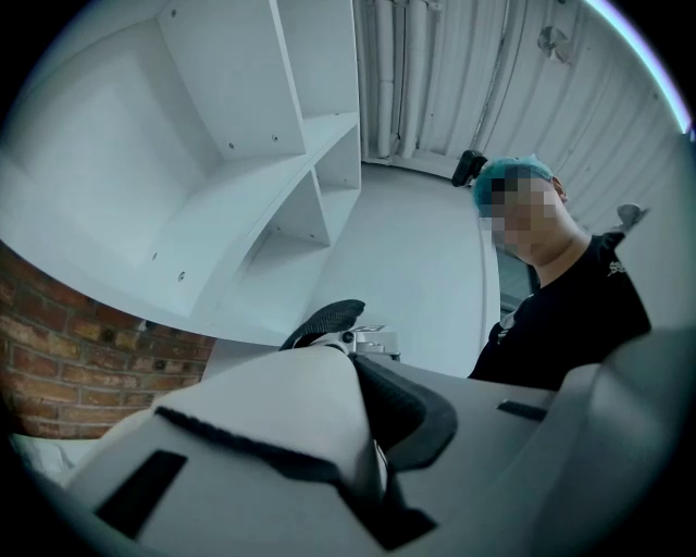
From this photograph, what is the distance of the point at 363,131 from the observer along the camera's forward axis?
0.881 metres

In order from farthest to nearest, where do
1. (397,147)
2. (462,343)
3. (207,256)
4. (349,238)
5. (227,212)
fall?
(397,147) > (349,238) > (462,343) > (227,212) > (207,256)

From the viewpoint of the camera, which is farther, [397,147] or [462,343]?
[397,147]

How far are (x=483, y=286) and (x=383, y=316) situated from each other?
603mm

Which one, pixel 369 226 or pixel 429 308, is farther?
pixel 369 226

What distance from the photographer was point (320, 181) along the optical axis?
0.644m

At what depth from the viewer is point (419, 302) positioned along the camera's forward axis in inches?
29.66

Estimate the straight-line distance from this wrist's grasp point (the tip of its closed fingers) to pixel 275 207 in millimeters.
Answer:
233

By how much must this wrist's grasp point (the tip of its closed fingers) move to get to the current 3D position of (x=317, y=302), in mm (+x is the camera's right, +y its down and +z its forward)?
(-160, 69, 678)

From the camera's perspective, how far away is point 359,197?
43.35 inches

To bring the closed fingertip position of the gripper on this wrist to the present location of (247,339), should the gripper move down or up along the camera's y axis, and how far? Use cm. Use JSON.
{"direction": "down", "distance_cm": 5.1}

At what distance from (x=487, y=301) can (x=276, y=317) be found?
38.46 inches

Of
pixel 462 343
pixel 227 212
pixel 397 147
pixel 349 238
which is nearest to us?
pixel 227 212

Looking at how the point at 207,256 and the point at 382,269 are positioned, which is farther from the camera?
the point at 382,269

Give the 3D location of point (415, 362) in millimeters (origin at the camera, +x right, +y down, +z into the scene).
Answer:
(294, 369, 638)

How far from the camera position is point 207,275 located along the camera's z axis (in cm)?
15.7

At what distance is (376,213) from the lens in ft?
3.348

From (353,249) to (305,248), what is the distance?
1.427 feet

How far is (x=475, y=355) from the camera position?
2.040ft

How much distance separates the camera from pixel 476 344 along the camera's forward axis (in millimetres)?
643

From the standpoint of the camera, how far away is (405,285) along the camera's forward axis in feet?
2.611

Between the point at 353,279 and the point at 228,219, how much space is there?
0.669 meters

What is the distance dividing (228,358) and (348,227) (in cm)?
87.3

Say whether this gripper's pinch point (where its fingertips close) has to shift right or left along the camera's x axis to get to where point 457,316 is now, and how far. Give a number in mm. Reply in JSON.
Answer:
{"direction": "right", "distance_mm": 527}

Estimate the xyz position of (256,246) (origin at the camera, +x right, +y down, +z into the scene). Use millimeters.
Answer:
(-309, -106, 506)

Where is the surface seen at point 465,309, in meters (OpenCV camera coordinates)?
(0.594, 0.160, 0.720)

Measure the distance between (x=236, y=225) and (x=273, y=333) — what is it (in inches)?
9.26
